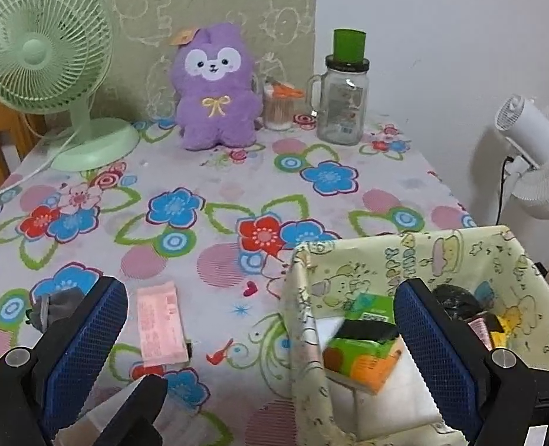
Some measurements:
depth of the surface at (417, 219) relative to the surface at (526, 279), how much more
About 8.0 inches
Which is closer to where the photo was taken from, the surface at (502, 85) or the surface at (67, 35)?
The surface at (67, 35)
distance from camera to the surface at (19, 425)?
About 2.0 inches
Check whether the distance from the camera to the surface at (89, 132) is below 10 inches. (yes/no)
No
Tell me how far into the scene the surface at (153, 403) sits, measured from the camera.
About 4.0 inches
